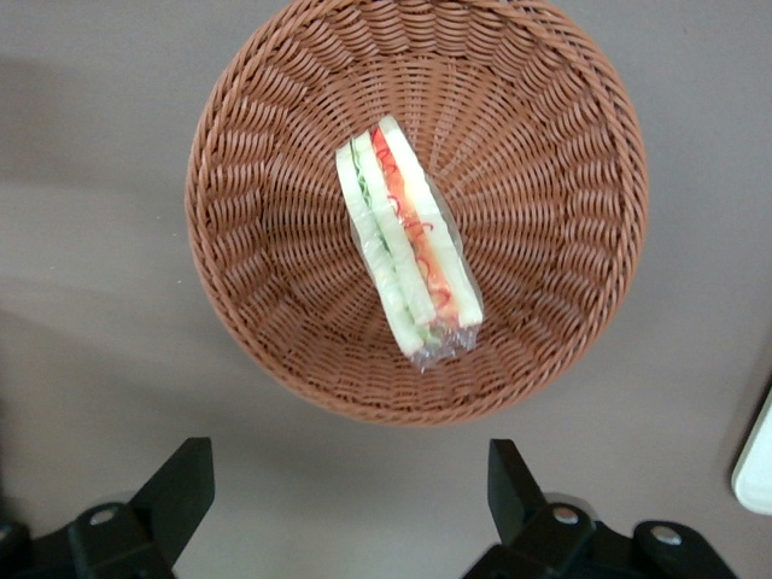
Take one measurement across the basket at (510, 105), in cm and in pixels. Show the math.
Physical size ≈ 28.8 cm
Edges: (187, 212), (645, 212)
Apparent size = 645 − 187 = 458 px
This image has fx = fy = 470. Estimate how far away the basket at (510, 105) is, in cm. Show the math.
Distance = focal length × physical size / apparent size = 470 × 28.8 / 458 = 29.6 cm
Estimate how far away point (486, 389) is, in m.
0.341
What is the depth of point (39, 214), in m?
0.361
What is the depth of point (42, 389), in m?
0.415
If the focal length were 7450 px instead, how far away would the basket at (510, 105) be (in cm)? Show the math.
Distance = focal length × physical size / apparent size = 7450 × 28.8 / 458 = 468.5 cm
